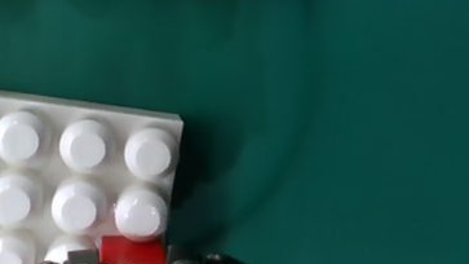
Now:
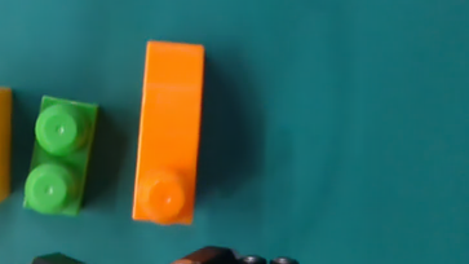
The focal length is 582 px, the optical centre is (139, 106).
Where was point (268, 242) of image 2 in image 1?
[317, 30]
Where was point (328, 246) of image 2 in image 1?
[381, 37]
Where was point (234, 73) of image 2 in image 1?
out of view
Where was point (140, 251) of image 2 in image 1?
[179, 34]
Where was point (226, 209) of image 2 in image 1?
out of view
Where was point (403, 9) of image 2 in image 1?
out of view
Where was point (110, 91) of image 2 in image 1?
out of view
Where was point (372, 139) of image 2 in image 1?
out of view
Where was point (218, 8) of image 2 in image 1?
out of view
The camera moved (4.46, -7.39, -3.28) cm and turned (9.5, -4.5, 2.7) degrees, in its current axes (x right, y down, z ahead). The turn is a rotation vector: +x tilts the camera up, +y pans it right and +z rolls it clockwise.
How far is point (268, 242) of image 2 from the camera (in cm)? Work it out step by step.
Match in image 1: (317, 30)
Lens distortion: small
With the camera's turn undone = (317, 30) rotated by (-9.5, 4.5, -2.7) degrees = (365, 117)
Parallax in y = 117 − 242 = -125 px
Pixels from centre = 117 − 106 = 11 px
Depth = (focal length × move down − pixels from centre × move ahead) / parallax = (582 × (-7.39) − 11 × (-3.28)) / (-125) = (-4300.98 − (-36.08)) / (-125) = -4264.9 / (-125) = 34.1 cm
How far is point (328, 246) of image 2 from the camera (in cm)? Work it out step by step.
Match in image 1: (381, 37)
Lens distortion: small
With the camera's turn undone = (381, 37) rotated by (-9.5, 4.5, -2.7) degrees = (433, 120)
Parallax in y = 120 − 246 = -126 px
Pixels from centre = 120 − 106 = 14 px
Depth = (focal length × move down − pixels from centre × move ahead) / parallax = (582 × (-7.39) − 14 × (-3.28)) / (-126) = (-4300.98 − (-45.92)) / (-126) = -4255.06 / (-126) = 33.8 cm
